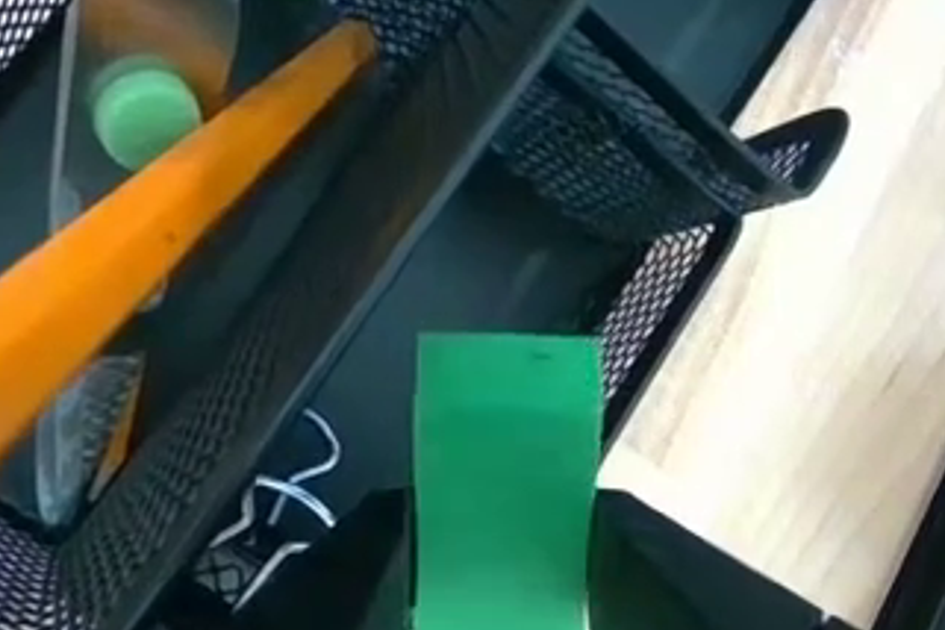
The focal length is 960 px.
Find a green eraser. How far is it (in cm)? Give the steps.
Location: (496, 593)
Edges: (420, 527), (588, 537)
Span in pixels = √((588 - 420)² + (537 - 527)²) = 168 px
Actual span ≈ 1.8 cm
Distance from the camera = focal length · actual span / span in pixels = 960 · 1.8 / 168 = 10.3 cm
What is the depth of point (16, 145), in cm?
15.6
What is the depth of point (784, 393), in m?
0.204
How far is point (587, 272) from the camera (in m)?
0.189
